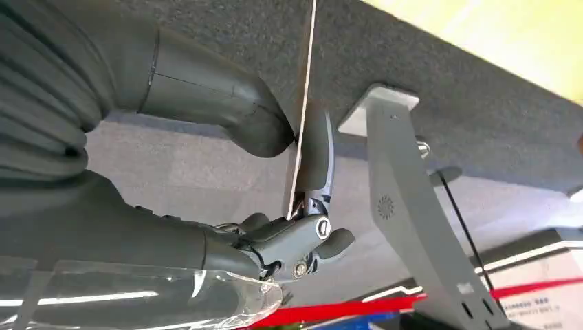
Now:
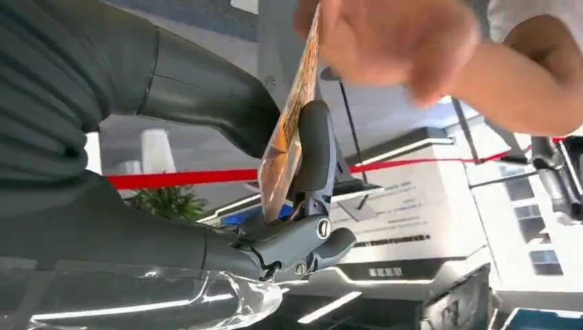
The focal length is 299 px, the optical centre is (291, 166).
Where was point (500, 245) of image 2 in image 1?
out of view
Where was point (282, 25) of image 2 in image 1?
[396, 145]
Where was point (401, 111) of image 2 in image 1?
[519, 210]
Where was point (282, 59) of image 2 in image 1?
[399, 179]
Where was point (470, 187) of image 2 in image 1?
out of view
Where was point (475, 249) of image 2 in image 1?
out of view
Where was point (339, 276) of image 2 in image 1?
out of view
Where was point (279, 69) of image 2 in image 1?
[398, 189]
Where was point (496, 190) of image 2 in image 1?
out of view
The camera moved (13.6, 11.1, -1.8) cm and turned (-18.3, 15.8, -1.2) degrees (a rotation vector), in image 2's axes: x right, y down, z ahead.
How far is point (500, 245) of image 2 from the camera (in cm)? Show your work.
In image 1: out of view, so can't triangulate
Depth by eye ≈ 555.0 cm
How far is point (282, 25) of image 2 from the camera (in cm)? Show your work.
In image 1: (396, 145)
Lens distortion: small
With the camera's turn undone = (396, 145) rotated by (18.3, -15.8, 1.2) degrees = (315, 48)
Shift in x = 315 − 282 = 33 px
Pixels from centre = 315 − 291 = 24 px
Depth = (focal length × move right − pixels from centre × move ahead) / shift = (299 × 13.6 − 24 × (-1.8)) / 33 = (4066.4 − (-43.2)) / 33 = 4109.6 / 33 = 124.5 cm
